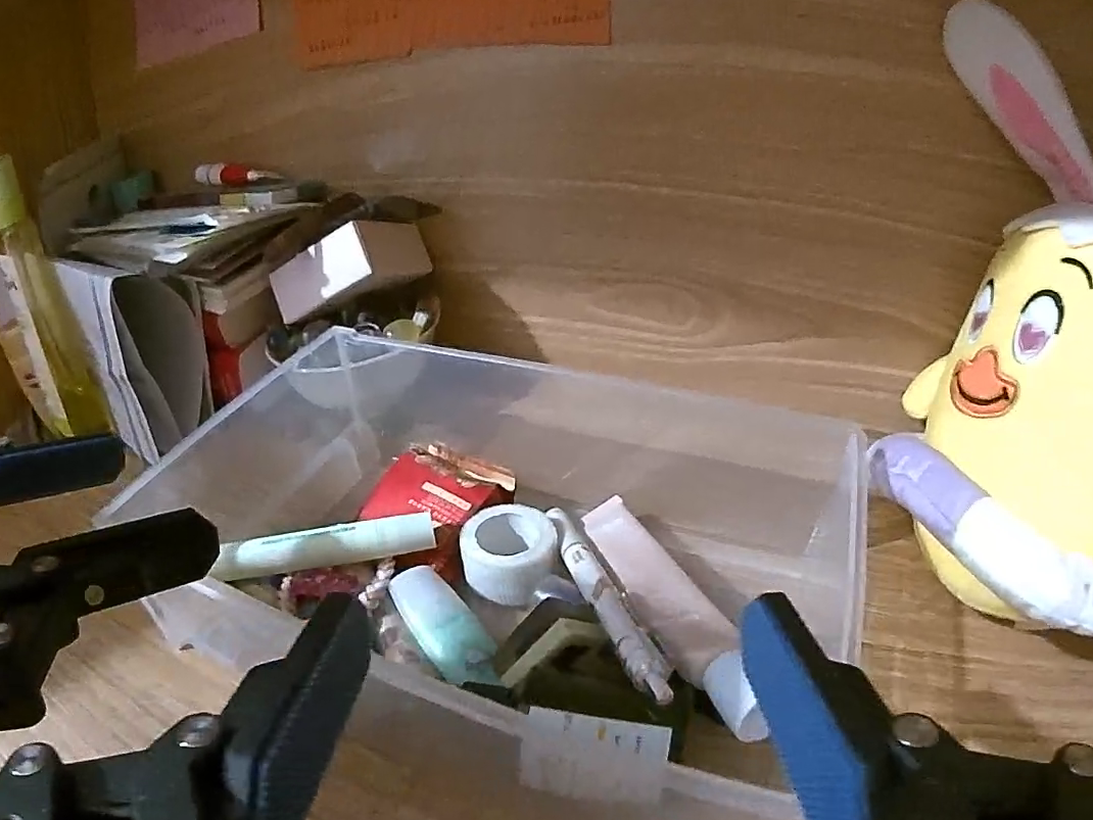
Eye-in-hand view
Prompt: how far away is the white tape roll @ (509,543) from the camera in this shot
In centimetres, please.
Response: Roughly 26.5 centimetres from the viewpoint.

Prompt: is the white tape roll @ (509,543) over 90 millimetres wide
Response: no

